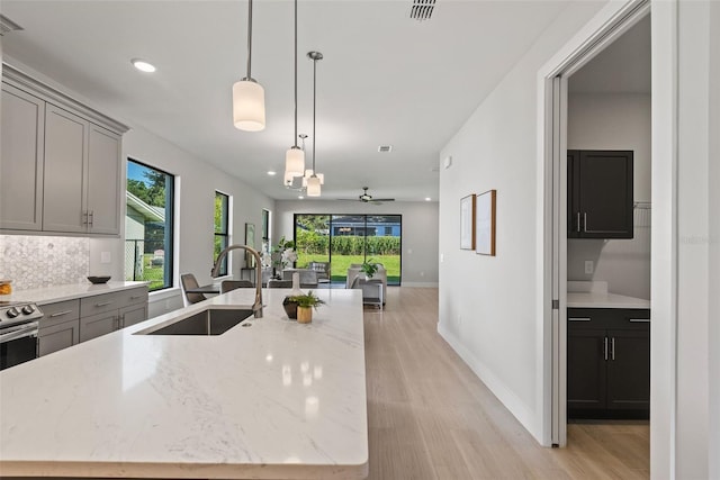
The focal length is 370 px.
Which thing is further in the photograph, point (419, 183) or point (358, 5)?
point (419, 183)

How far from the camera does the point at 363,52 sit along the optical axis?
2.71 meters

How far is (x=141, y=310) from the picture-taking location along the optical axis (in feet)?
12.0

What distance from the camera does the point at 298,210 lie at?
1189cm

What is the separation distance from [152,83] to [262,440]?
138 inches

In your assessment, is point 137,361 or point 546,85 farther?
point 546,85

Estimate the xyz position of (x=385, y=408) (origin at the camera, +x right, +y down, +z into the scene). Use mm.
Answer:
(200, 1332, 2920)

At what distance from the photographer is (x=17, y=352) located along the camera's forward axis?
7.59ft

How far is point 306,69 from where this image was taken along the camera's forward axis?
9.72 ft

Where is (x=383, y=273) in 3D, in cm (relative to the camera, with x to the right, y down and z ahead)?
(53, 78, 852)

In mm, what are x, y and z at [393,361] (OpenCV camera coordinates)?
(370, 1354, 4125)

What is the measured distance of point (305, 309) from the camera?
1.92 meters

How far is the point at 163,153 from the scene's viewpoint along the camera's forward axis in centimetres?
508

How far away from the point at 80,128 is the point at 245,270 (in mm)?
5557

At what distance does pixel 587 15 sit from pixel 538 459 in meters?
2.60

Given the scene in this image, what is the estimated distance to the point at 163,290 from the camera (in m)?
5.15

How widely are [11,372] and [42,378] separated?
155mm

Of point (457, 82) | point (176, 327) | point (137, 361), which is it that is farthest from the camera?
point (457, 82)

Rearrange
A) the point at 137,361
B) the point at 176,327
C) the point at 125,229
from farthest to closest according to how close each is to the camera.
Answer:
1. the point at 125,229
2. the point at 176,327
3. the point at 137,361

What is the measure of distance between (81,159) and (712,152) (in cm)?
416

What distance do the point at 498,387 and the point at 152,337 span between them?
2.75 m

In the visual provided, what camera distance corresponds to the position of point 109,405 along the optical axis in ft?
3.02

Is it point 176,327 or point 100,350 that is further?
point 176,327
